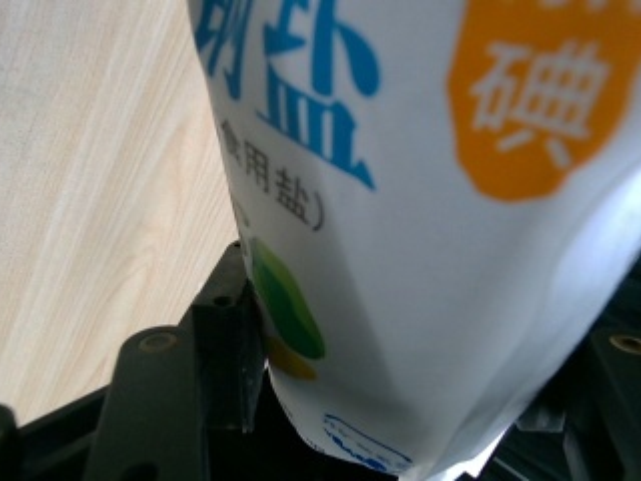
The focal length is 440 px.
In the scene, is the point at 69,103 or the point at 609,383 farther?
the point at 69,103

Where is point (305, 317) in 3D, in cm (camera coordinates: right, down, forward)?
(-0.2, 1.2, 6.7)

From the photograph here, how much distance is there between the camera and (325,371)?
72 millimetres

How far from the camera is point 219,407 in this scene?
0.258 ft

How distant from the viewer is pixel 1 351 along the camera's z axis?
20.4 centimetres

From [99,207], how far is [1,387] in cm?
10.3

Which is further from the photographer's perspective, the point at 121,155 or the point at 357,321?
the point at 121,155

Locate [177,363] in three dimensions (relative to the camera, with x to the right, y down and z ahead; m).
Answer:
(-0.021, 0.018, 0.065)

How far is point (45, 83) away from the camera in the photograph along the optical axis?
6.21 inches

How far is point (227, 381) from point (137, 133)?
6.38 inches

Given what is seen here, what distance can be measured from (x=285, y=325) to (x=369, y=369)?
0.016 m

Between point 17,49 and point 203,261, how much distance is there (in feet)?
0.614

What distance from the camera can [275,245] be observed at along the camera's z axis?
0.063 metres

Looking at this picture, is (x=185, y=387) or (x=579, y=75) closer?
(x=579, y=75)

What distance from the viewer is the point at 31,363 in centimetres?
22.4

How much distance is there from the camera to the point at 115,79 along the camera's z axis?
18.0 centimetres

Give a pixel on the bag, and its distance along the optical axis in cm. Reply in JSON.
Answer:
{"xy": [465, 201], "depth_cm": 4.7}

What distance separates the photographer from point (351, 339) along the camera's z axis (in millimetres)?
65
